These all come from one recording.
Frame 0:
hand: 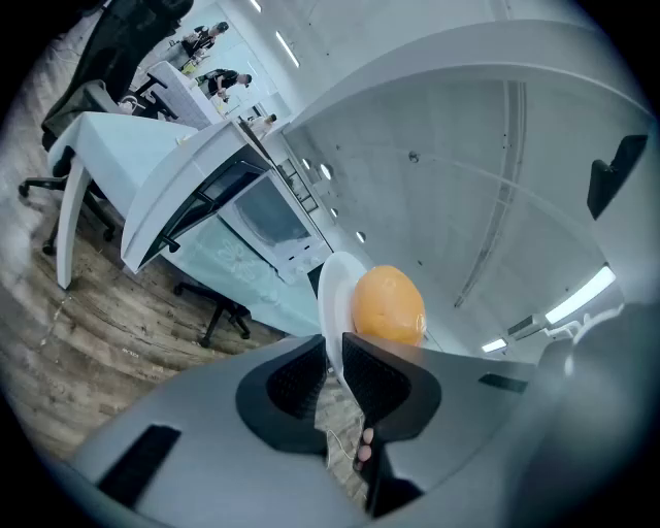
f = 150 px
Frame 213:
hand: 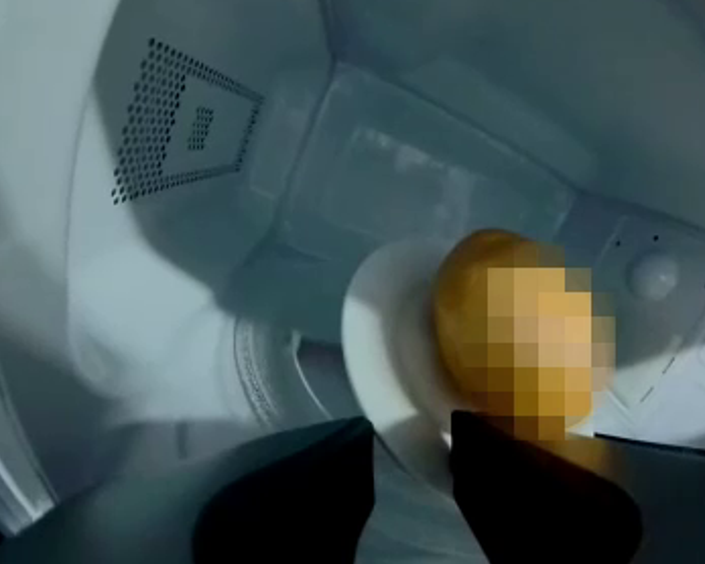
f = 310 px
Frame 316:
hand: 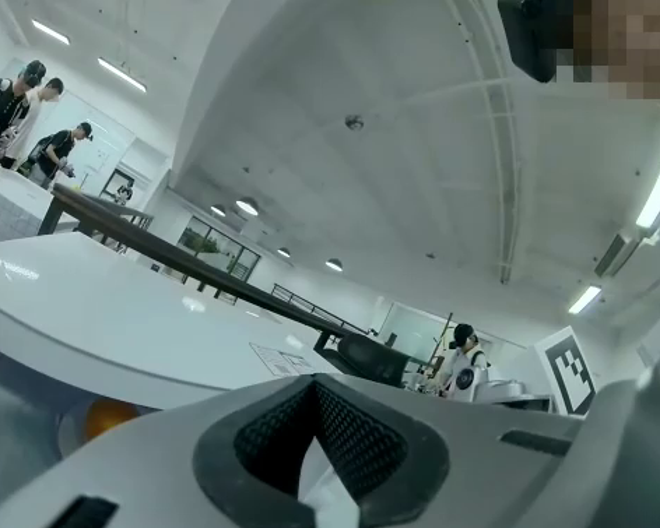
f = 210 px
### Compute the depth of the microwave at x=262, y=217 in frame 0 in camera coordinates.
roughly 21.1 inches

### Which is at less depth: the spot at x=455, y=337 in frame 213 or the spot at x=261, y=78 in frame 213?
the spot at x=455, y=337 in frame 213

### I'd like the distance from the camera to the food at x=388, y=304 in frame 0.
roughly 4.7 inches

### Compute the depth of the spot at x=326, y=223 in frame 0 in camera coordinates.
roughly 279.0 inches

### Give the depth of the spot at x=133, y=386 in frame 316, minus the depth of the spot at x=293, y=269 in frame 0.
-22.1 inches

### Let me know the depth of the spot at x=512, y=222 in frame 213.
roughly 11.5 inches

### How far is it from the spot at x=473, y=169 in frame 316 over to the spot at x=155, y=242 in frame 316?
roughly 127.1 inches

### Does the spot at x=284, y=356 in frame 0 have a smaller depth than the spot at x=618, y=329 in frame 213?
yes

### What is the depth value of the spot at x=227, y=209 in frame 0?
roughly 17.6 inches

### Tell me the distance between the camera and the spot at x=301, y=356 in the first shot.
roughly 2.9 inches

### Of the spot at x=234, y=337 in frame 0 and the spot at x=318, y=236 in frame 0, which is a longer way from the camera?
the spot at x=234, y=337 in frame 0

